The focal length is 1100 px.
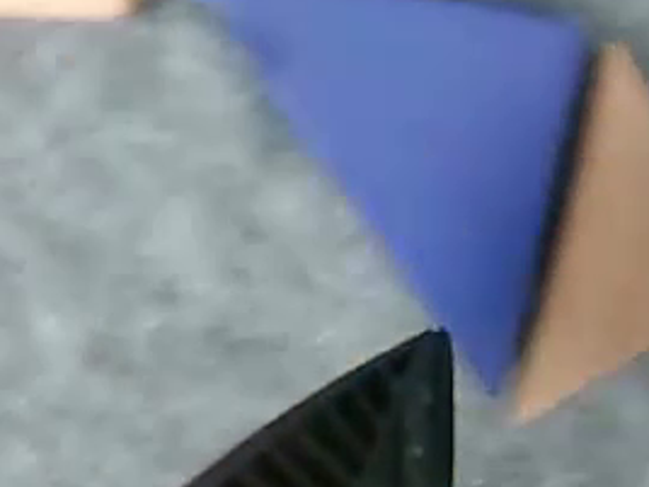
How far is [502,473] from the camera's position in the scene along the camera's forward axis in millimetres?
149

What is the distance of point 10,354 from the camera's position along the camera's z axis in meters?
0.15

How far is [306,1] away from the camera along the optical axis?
0.12 meters

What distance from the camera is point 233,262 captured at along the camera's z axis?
0.14 metres

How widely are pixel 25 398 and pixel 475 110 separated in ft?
0.23

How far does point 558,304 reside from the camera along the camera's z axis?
0.427 ft

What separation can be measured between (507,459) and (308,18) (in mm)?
65

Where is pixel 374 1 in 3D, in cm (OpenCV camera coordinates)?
(0.5, -2.7, 12.3)

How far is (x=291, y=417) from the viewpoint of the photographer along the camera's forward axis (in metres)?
0.11

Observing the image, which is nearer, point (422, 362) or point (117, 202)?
point (422, 362)

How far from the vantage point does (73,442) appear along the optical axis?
15.5 cm

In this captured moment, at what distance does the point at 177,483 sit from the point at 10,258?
0.123 feet

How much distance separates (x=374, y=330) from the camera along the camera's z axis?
14.4 cm

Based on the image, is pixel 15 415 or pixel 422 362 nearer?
pixel 422 362

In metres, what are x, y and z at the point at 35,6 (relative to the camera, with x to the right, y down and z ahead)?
(-0.031, -0.026, 0.125)
